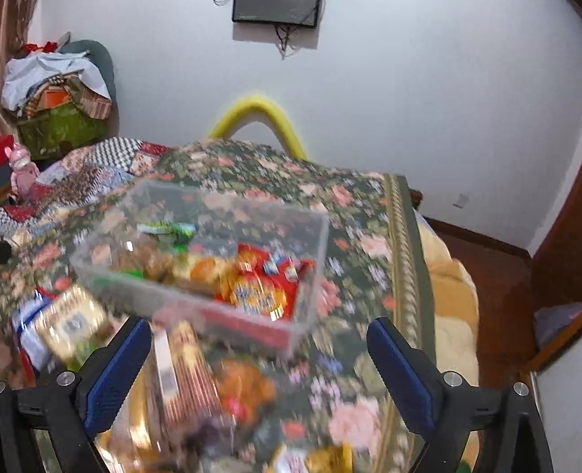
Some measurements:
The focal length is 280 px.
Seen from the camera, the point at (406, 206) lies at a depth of 53.7 cm.
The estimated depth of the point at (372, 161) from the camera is 143.3 cm.
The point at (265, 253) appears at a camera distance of 32.1 cm.
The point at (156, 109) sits 134.8 cm from the camera.
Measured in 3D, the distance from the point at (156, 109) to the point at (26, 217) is 102.0 cm.
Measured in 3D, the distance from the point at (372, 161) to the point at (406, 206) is 98.2 cm.
